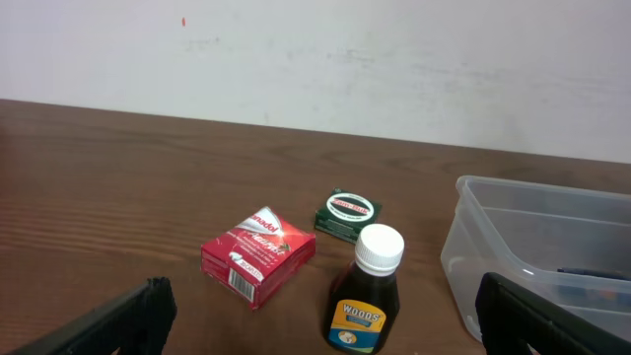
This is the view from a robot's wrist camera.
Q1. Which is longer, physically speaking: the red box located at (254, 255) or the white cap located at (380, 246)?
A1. red box

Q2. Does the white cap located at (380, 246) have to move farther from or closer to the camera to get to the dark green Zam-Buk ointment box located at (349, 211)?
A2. farther

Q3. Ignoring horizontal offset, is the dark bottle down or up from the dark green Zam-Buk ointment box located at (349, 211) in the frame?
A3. down

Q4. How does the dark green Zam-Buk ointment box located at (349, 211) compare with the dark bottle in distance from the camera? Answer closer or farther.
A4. farther

